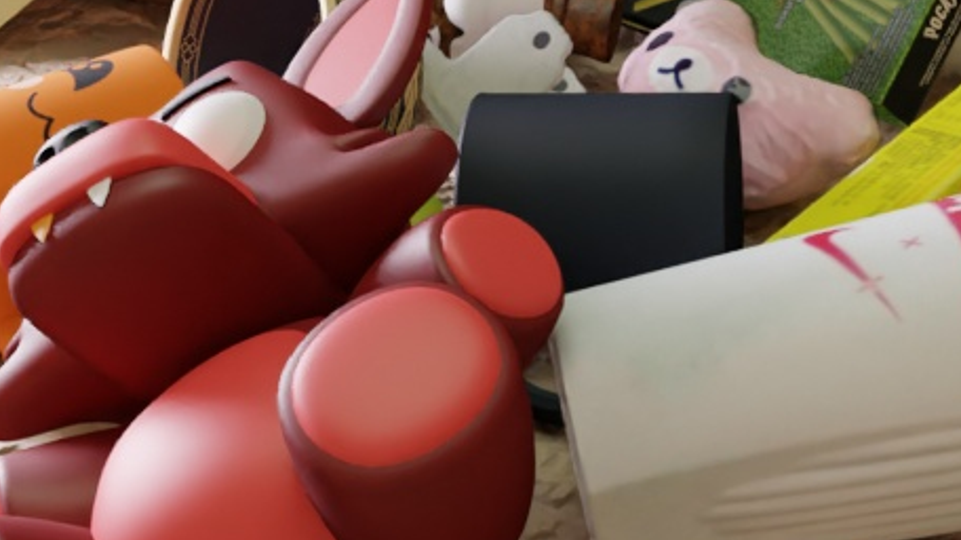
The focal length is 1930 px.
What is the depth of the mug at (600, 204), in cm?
56.7
